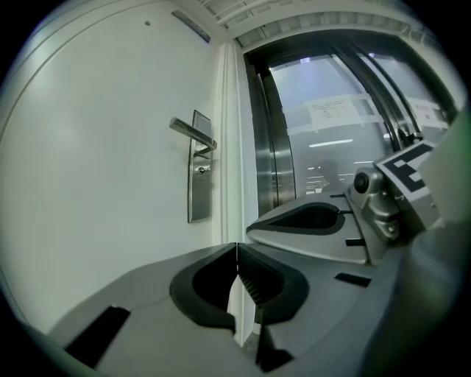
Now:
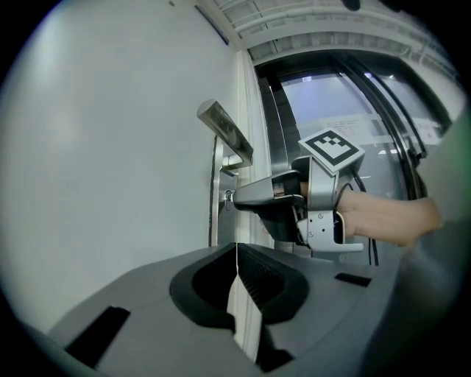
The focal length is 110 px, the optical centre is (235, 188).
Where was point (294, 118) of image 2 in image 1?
[281, 103]
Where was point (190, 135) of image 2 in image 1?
[172, 135]
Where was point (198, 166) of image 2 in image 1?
[179, 153]
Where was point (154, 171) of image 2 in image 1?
[153, 157]
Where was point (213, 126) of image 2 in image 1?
[178, 131]
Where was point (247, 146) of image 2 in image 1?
[206, 137]
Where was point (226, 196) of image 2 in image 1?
[198, 171]
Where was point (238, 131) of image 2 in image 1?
[195, 130]
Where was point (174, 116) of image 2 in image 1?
[161, 126]
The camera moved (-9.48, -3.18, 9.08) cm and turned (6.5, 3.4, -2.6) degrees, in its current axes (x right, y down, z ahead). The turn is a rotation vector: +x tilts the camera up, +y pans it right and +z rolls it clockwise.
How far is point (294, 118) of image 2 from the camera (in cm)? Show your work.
In image 1: (281, 103)
Lens distortion: too large to triangulate
Estimated depth ≈ 63.6 cm
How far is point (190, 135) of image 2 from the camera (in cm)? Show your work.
In image 1: (172, 135)
Lens distortion: too large to triangulate
Estimated depth ≈ 14.7 cm
